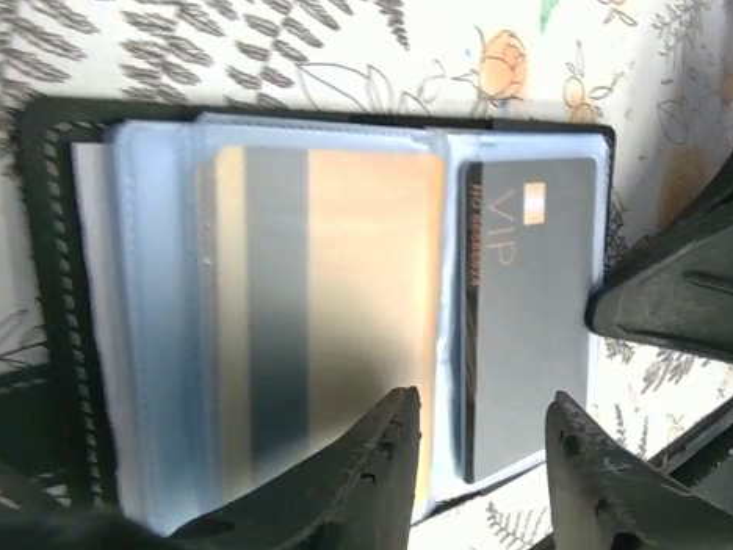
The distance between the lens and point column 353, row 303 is 15 cm.
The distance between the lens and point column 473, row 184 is 16 cm.
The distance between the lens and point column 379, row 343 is 15 cm.
